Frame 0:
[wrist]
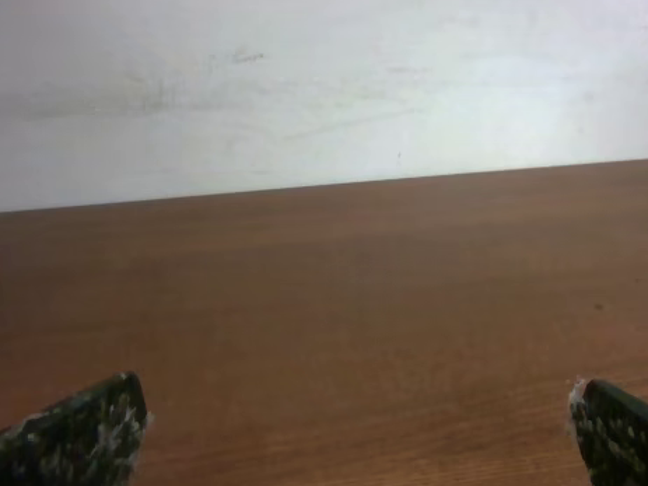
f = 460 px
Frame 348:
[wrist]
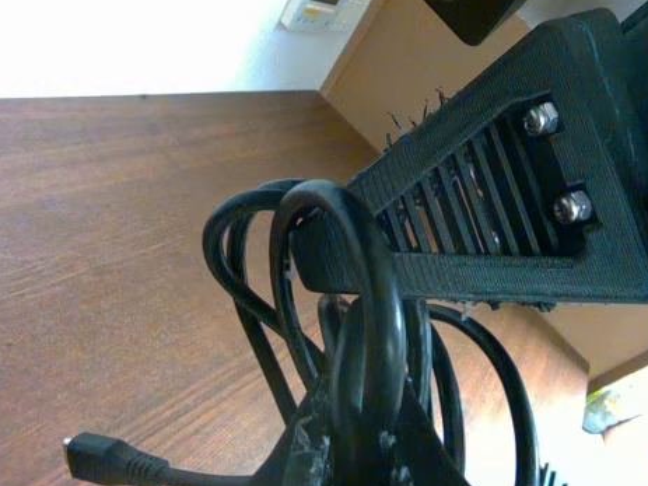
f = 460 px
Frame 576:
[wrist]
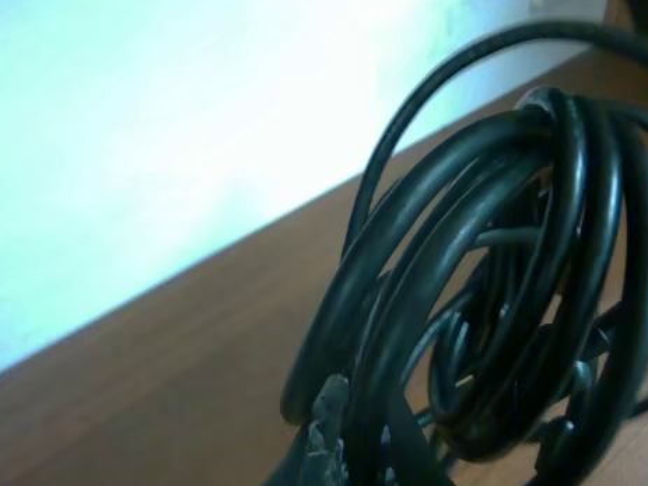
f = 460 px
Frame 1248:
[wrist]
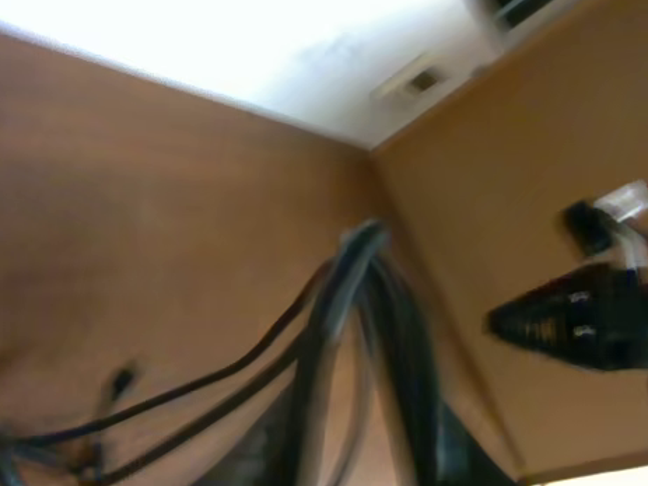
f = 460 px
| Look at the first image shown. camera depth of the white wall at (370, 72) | 0.564 m |
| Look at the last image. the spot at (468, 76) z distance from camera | 0.962 m |
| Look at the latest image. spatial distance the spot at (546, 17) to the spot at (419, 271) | 0.592 m |
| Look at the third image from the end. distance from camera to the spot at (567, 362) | 0.799 m |
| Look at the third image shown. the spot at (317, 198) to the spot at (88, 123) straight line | 0.315 m |
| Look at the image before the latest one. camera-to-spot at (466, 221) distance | 0.078 m |
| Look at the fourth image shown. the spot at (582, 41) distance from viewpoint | 0.844 m |
